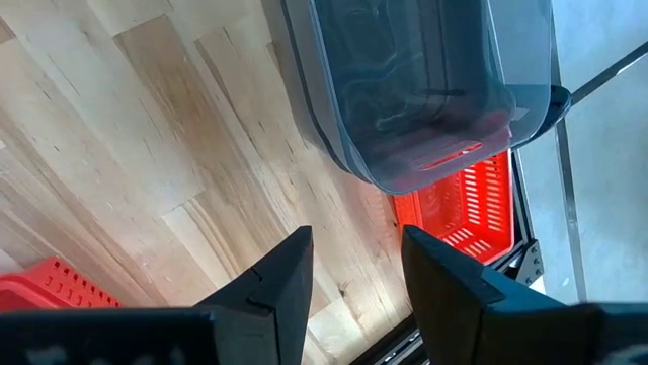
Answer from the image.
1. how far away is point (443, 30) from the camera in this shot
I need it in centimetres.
28.3
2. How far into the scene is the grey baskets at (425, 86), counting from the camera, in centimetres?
30.6
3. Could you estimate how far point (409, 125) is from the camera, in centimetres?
29.9
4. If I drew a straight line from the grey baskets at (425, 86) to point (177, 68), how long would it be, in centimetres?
21.2
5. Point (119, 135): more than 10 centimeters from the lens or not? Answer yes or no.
Yes.
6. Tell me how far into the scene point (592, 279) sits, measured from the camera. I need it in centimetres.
245.4
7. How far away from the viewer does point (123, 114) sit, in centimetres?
22.3
